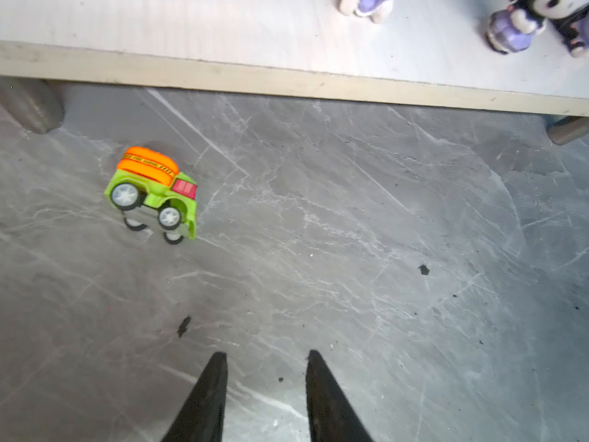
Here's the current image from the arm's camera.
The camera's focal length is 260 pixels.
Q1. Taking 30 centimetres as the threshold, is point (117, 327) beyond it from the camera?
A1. No.

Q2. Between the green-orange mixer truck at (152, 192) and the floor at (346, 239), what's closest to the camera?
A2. The green-orange mixer truck is the nearer one.

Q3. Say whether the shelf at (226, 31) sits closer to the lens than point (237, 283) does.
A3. Yes.

